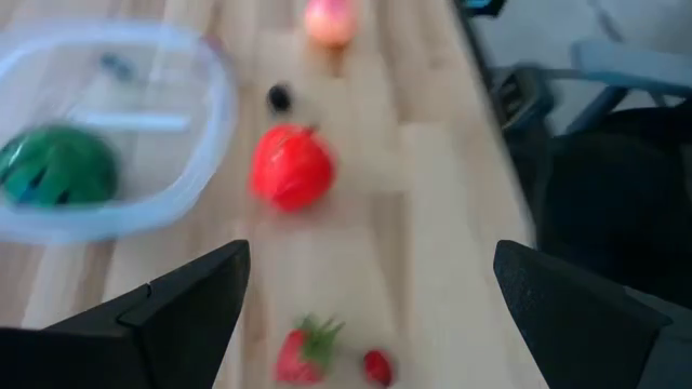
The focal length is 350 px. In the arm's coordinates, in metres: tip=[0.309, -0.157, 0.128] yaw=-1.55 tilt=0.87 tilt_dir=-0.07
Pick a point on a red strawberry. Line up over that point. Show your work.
Red strawberry: pixel (304, 360)
Spot straight below the gripper: (341, 329)
Gap right in the picture ≈ -0.023 m
Gap up in the picture ≈ -0.021 m
Picture right, in the arm's axes = (cos(yaw), sin(yaw)) = (cos(-1.55), sin(-1.55)) = (0.021, -1.000)
Picture up, in the arm's axes = (-sin(yaw), cos(yaw)) = (1.000, 0.021)
Move = gap right × picture right + gap up × picture up = -0.023 × (0.021, -1.000) + (-0.021) × (1.000, 0.021) = (-0.021, 0.023) m
Goal = tip + move = (0.309, -0.157) + (-0.021, 0.023) = (0.288, -0.134) m
Length of the move = √((-0.021)² + 0.023²) = 0.031 m
Lined up to begin with (within 0.02 m)? 0.031 ≥ 0.02, so no
